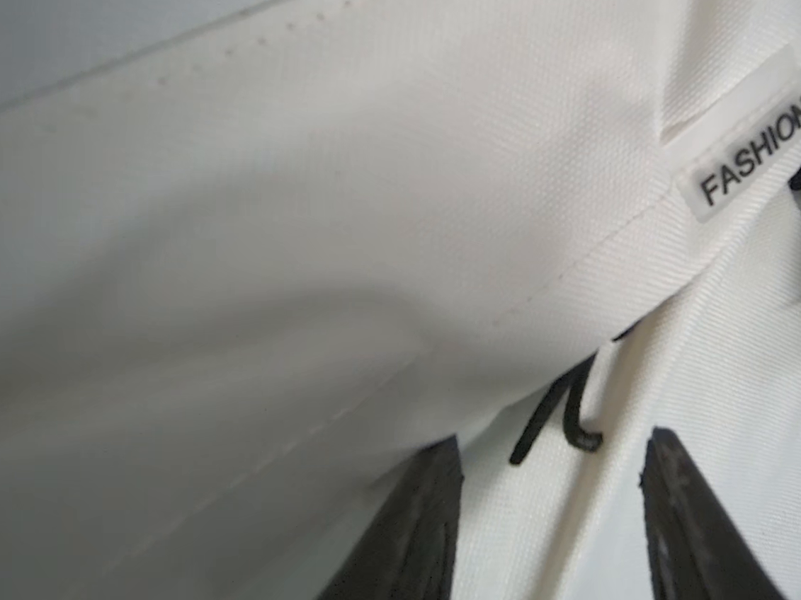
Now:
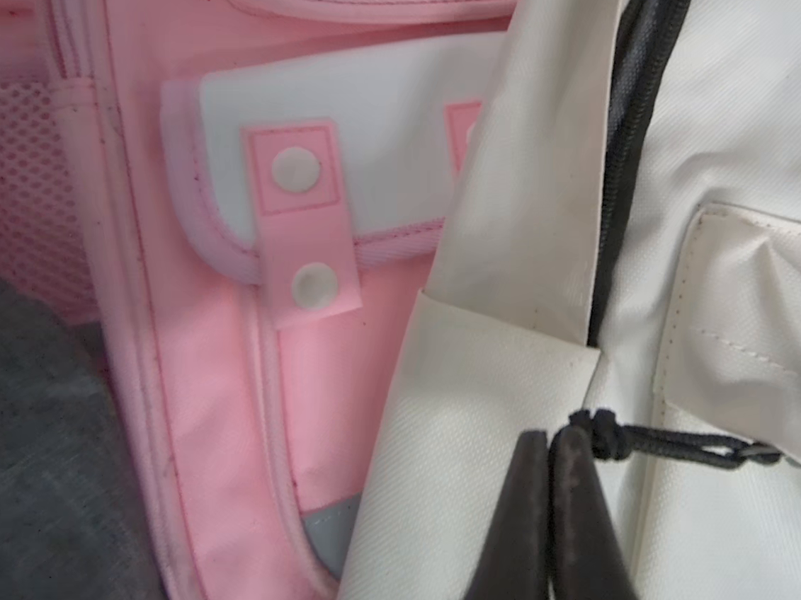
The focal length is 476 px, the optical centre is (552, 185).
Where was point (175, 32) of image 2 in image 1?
out of view
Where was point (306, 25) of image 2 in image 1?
out of view
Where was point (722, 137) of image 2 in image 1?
out of view
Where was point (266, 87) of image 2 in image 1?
out of view
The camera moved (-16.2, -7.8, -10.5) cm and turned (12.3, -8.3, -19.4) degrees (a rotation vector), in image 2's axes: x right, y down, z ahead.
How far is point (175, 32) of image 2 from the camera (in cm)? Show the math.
Match in image 1: out of view, so can't triangulate
Depth ≈ 14.4 cm
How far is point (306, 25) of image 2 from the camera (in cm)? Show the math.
Match in image 1: out of view, so can't triangulate
Depth ≈ 15.6 cm
